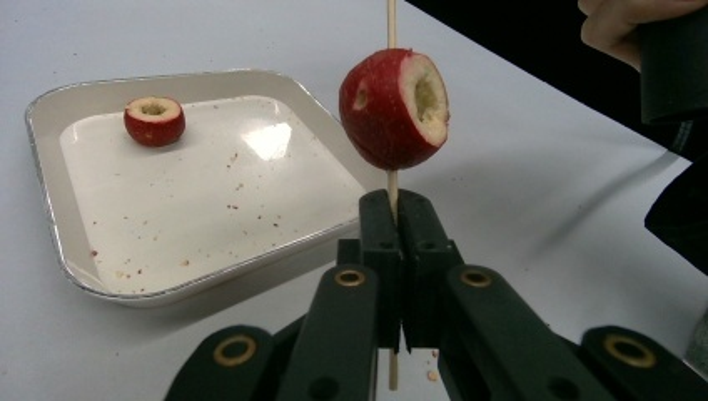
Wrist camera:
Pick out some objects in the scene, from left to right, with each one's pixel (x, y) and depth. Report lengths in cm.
hollowed red apple: [151, 121], 18.6 cm
white tray: [261, 174], 20.3 cm

